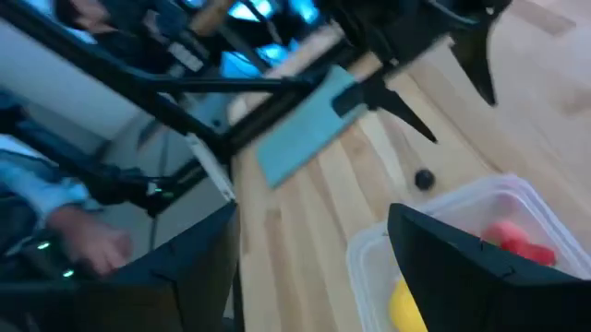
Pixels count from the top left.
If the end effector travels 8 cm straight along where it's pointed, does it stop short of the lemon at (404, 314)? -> Yes.
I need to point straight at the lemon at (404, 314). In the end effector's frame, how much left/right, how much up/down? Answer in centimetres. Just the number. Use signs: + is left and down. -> -8.8, 16.3
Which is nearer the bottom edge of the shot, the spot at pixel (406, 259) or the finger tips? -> The spot at pixel (406, 259).
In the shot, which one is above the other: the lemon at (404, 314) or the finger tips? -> The finger tips.
